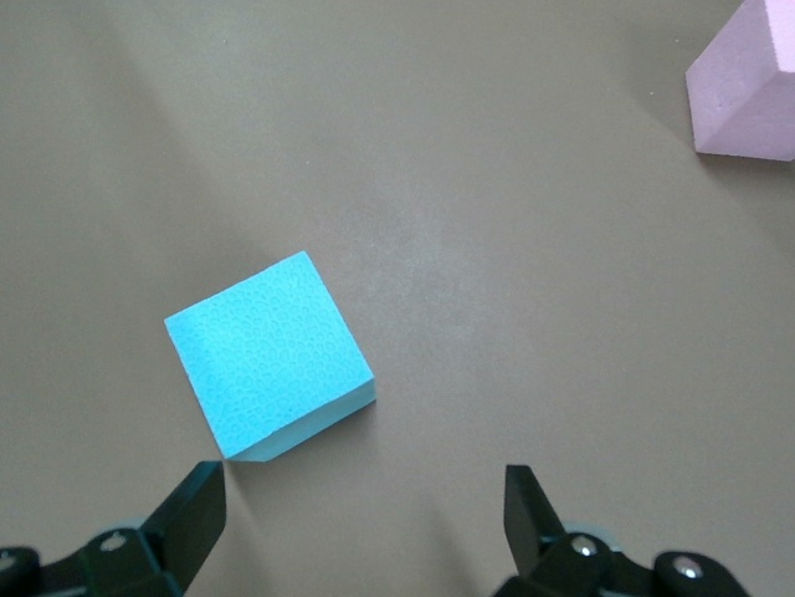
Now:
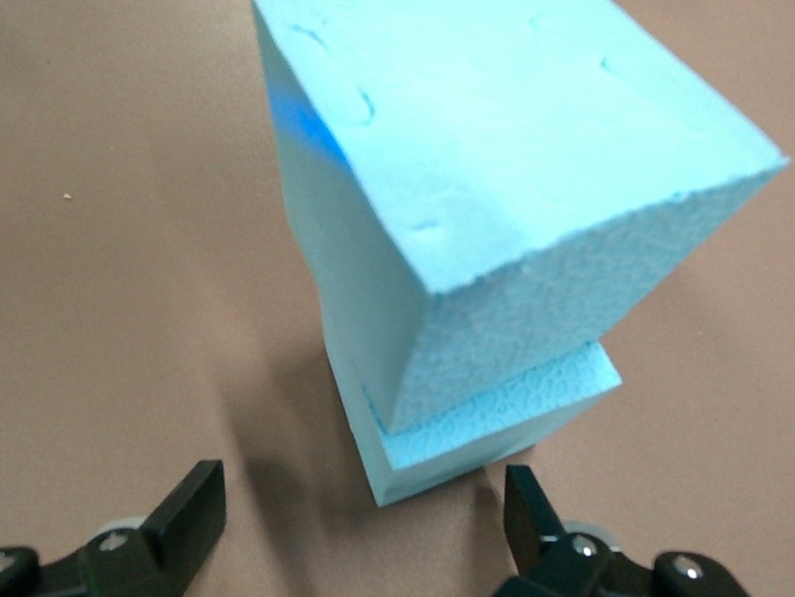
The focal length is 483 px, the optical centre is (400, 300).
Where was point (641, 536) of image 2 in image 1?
[453, 448]
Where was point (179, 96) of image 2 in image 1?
[59, 161]
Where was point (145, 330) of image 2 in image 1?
[81, 372]
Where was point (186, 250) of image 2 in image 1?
[97, 302]
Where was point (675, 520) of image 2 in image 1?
[478, 432]
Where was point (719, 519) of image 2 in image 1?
[510, 425]
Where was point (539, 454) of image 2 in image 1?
[380, 405]
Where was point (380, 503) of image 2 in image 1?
[264, 463]
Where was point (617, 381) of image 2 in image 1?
[372, 376]
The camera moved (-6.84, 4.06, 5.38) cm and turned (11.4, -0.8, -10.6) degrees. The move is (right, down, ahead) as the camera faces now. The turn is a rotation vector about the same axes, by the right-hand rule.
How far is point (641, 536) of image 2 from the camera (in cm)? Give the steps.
In image 1: (453, 448)
Lens distortion: small
Without the rotation = (453, 448) rotated by (-11.4, 0.8, 10.6) degrees = (425, 570)
Shift in x = 425 - 641 = -216 px
Pixels from centre = 425 - 400 = 25 px
Depth = (focal length · move right - pixels from centre · move ahead) / shift = (483 · (-6.84) - 25 · 5.38) / (-216) = (-3303.72 - 134.5) / (-216) = -3438.22 / (-216) = 15.9 cm
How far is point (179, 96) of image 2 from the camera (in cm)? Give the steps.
In image 1: (59, 161)
Lens distortion: small
Without the rotation = (59, 161) rotated by (-11.4, 0.8, 10.6) degrees = (106, 205)
Shift in y = 205 - 96 = 109 px
Pixels from centre = 205 - 300 = -95 px
Depth = (focal length · move down - pixels from centre · move ahead) / shift = (483 · 4.06 - (-95) · 5.38) / 109 = (1960.98 - (-511.1)) / 109 = 2472.08 / 109 = 22.7 cm
